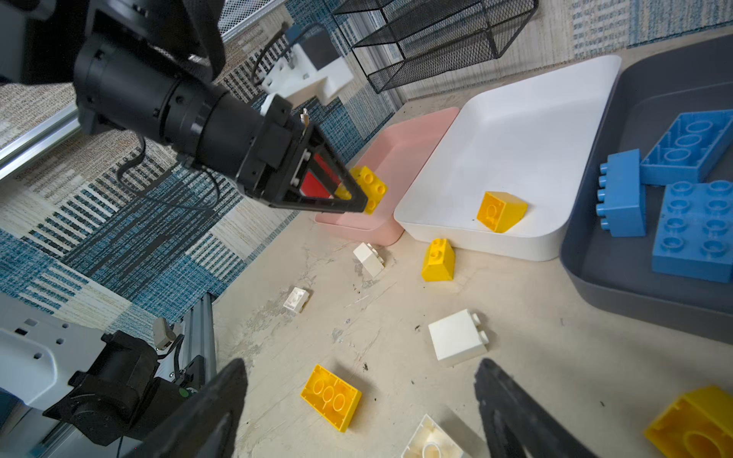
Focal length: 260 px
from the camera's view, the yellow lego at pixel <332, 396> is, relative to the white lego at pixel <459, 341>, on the left.
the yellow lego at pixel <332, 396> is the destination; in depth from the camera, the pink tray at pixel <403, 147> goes closer
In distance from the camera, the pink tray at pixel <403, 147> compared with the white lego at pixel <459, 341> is farther.
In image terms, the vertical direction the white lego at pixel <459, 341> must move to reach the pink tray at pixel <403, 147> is up.
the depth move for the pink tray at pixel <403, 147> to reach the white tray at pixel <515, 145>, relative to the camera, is closer
